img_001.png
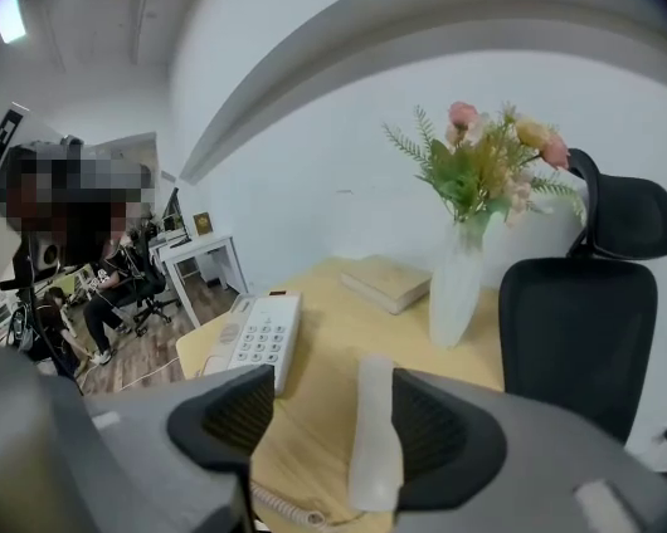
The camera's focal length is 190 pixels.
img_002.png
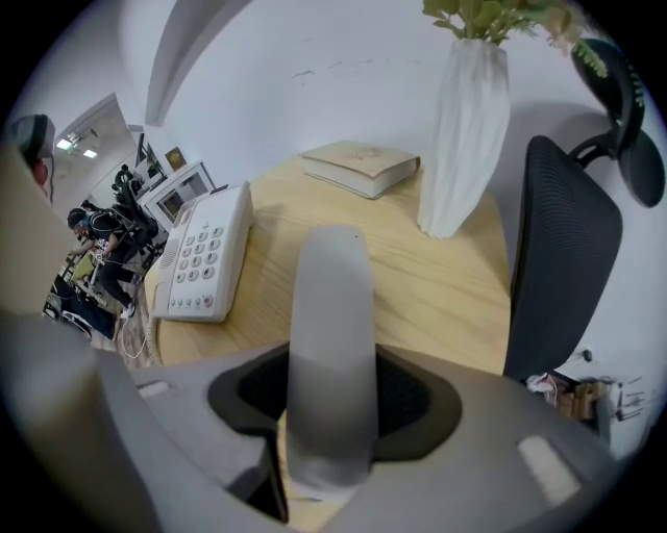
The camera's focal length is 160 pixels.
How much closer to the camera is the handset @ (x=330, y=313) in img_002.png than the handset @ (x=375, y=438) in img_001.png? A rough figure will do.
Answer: 3 inches
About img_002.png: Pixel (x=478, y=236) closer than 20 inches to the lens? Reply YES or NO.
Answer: YES
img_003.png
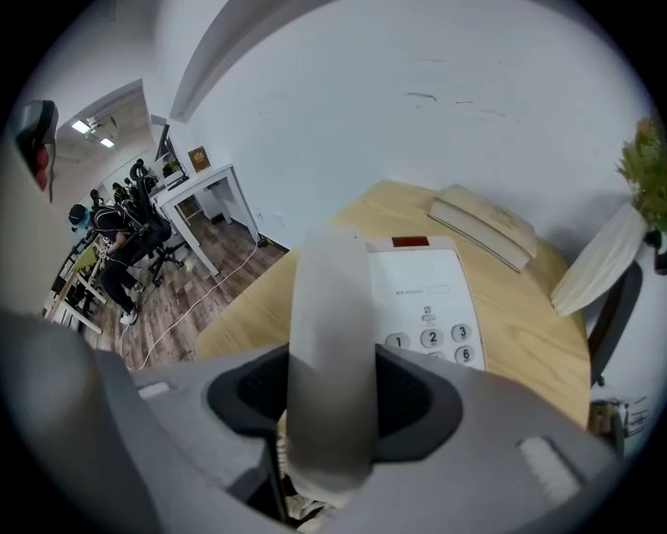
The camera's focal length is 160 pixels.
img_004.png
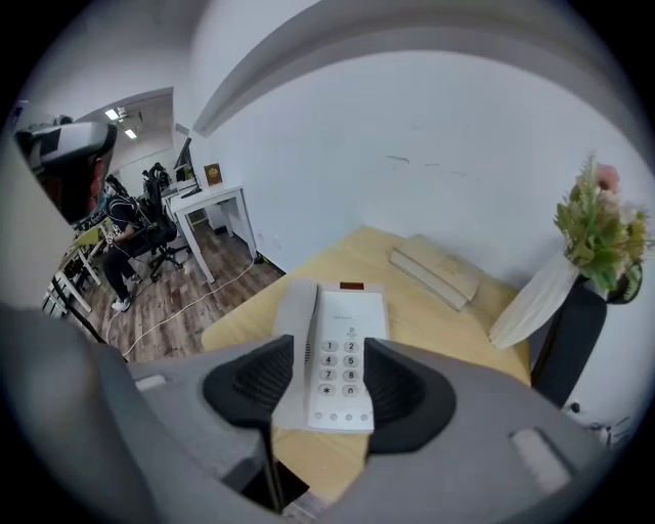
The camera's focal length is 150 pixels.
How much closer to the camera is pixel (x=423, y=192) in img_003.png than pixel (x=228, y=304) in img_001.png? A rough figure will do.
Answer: 62 inches
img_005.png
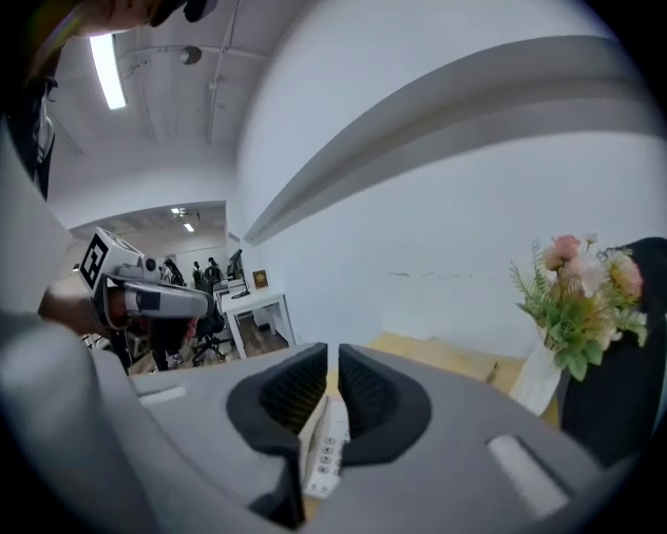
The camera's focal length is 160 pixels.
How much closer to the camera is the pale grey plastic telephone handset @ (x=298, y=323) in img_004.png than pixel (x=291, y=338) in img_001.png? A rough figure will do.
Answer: 4 inches
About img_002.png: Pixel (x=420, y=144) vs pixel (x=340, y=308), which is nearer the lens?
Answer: Pixel (x=340, y=308)
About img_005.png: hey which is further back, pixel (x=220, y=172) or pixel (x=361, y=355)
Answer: Pixel (x=220, y=172)
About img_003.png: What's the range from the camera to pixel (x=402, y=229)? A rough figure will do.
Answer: Roughly 11 inches
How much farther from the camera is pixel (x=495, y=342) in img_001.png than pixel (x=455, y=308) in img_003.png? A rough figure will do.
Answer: 6 inches
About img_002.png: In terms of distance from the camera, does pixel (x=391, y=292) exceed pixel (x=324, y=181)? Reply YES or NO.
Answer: NO
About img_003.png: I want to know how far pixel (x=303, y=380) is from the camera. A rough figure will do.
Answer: Roughly 3 inches
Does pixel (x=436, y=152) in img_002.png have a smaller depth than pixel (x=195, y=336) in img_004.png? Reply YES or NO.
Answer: YES
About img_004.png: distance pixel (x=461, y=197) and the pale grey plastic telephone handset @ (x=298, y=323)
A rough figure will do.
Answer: Roughly 21 inches
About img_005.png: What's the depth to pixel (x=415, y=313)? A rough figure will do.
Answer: Roughly 21 inches
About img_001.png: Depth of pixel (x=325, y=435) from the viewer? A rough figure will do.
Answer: Roughly 8 inches
